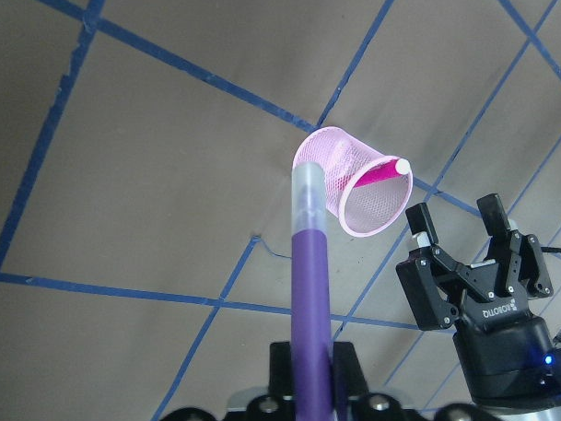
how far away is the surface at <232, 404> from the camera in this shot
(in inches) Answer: About 4.5 in from the camera.
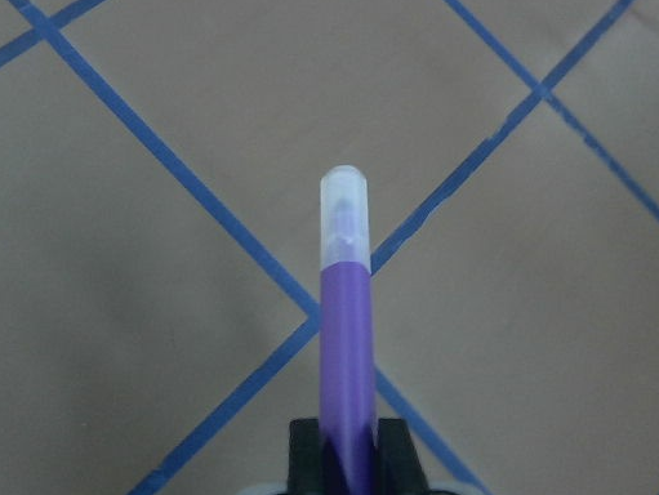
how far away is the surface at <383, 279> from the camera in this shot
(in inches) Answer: About 14.7 in from the camera.
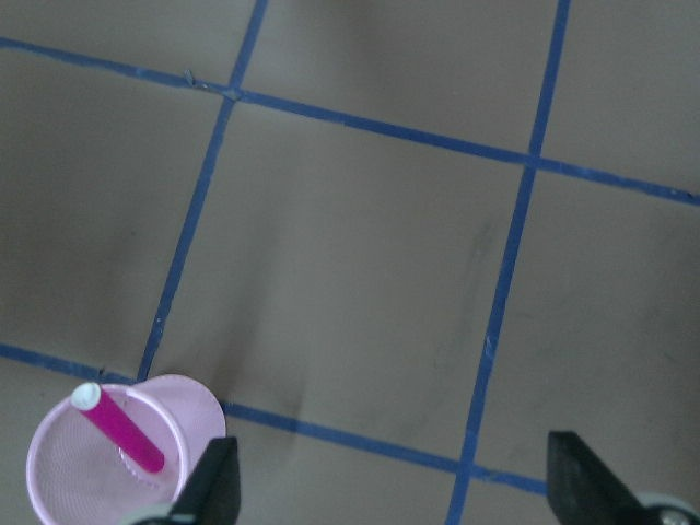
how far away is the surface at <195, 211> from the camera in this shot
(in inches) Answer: About 15.6 in from the camera.
